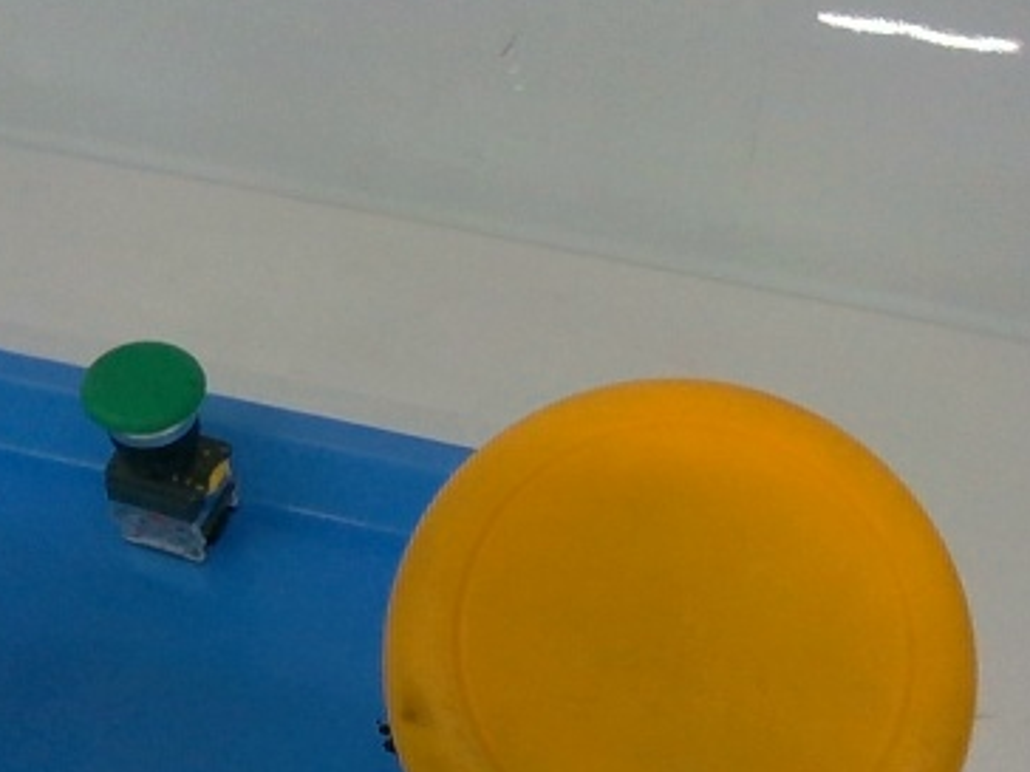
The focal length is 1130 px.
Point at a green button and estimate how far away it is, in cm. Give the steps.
Pixel: (142, 388)
Edge pixels: (83, 390), (205, 390)
Apparent span = 205 - 83 = 122 px
Real span ≈ 3.7 cm
Distance from the camera = focal length * real span / apparent span = 1130 * 3.7 / 122 = 34.3 cm
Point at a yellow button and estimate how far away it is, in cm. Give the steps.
Pixel: (683, 646)
Edge pixels: (386, 670), (974, 670)
Apparent span = 974 - 386 = 588 px
Real span ≈ 3.7 cm
Distance from the camera = focal length * real span / apparent span = 1130 * 3.7 / 588 = 7.1 cm
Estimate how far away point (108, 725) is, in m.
0.359
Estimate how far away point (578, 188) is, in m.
0.533
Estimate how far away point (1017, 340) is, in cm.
51.5
